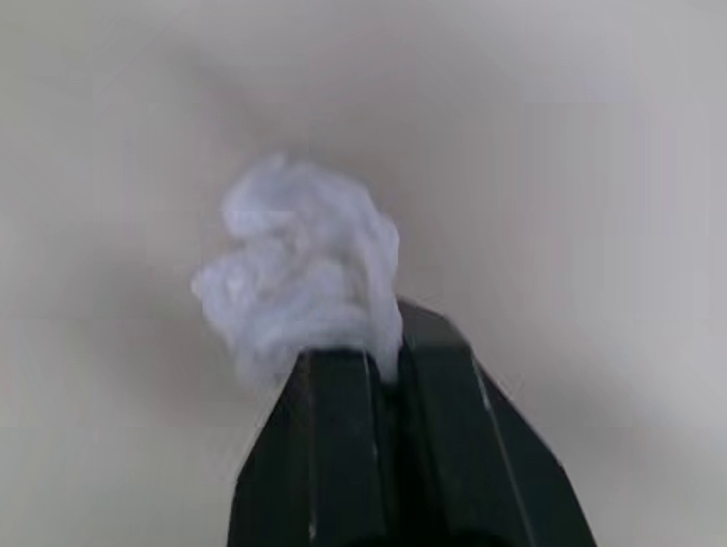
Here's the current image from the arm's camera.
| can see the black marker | No |
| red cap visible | No |
